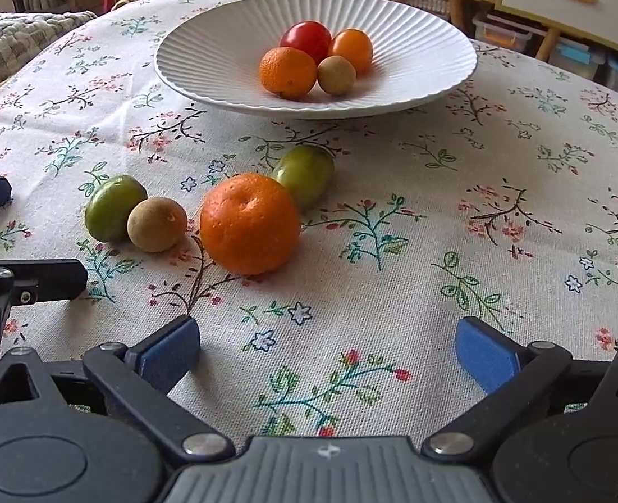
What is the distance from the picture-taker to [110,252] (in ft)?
0.597

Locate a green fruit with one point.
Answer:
[115, 207]

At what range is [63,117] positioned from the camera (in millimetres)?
258

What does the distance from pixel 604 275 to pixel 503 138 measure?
0.368ft

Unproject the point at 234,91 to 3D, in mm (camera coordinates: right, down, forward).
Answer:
(-47, -98, 242)

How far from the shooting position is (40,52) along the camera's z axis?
1.113 feet

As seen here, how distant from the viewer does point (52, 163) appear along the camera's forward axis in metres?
0.227

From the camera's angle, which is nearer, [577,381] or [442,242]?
[577,381]

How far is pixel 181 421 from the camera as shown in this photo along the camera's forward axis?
2.51 inches

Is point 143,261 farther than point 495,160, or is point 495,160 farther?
point 495,160

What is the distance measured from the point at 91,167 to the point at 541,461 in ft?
0.824

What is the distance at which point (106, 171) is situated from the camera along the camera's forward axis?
0.217 metres

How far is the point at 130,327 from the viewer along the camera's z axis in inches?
6.16

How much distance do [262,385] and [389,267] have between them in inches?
2.79

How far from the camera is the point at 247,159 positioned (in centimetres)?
21.9

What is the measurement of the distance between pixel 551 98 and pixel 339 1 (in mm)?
195

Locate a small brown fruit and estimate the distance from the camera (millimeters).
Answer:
(157,223), 171 millimeters

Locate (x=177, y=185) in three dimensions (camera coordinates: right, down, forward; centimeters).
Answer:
(-7.0, -3.4, 21.3)

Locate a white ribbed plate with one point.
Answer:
(415, 79)

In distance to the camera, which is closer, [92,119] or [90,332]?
[90,332]
